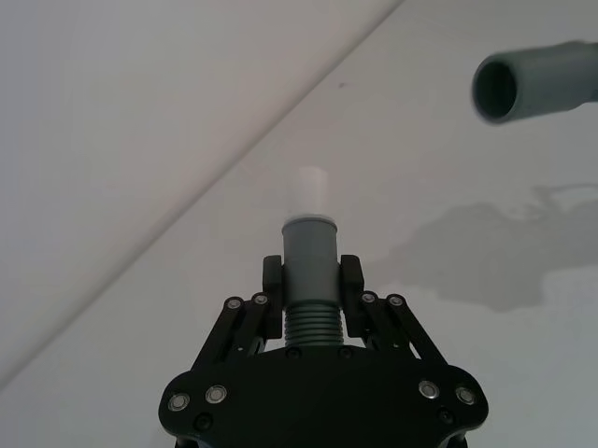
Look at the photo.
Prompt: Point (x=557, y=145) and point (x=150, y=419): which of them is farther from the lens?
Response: point (x=557, y=145)

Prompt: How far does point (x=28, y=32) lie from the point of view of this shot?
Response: ~24.9 cm

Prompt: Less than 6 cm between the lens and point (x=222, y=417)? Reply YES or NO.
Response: NO

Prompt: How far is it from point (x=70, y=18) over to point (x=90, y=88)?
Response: ~5.0 cm

